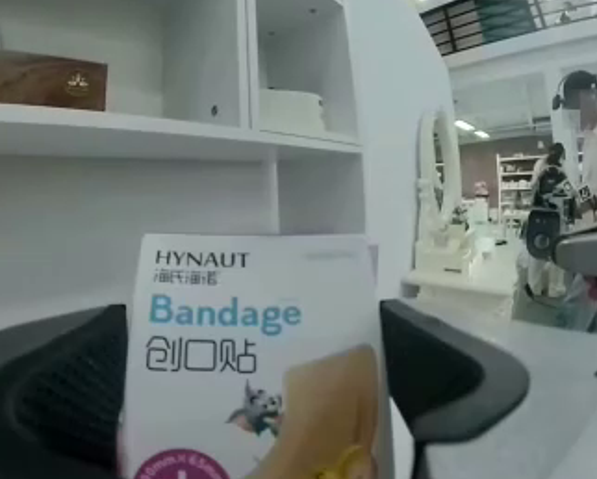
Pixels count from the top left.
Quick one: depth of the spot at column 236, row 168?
590 mm.

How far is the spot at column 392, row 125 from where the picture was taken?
1106 mm.

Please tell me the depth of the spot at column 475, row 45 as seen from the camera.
3020 mm.

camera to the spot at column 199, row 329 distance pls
79 mm.

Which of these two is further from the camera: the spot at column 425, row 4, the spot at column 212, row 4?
The spot at column 425, row 4.

